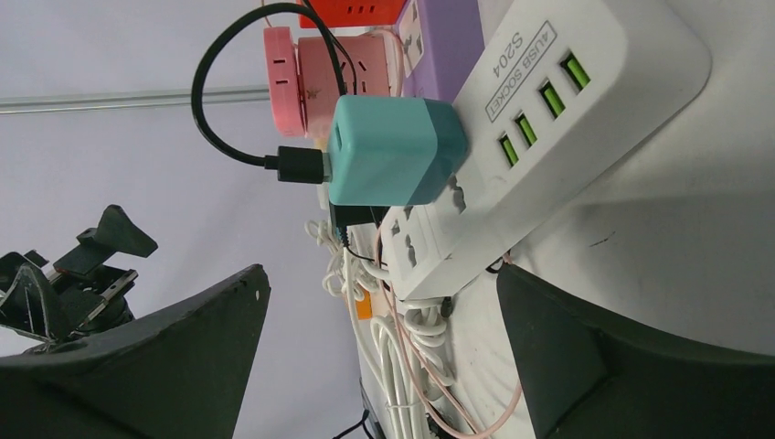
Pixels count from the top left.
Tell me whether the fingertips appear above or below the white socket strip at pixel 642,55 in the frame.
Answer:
below
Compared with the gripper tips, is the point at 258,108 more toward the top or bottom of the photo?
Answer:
top
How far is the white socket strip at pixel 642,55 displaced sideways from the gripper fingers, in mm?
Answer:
60 millimetres right
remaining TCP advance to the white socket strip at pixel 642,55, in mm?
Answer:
6 millimetres
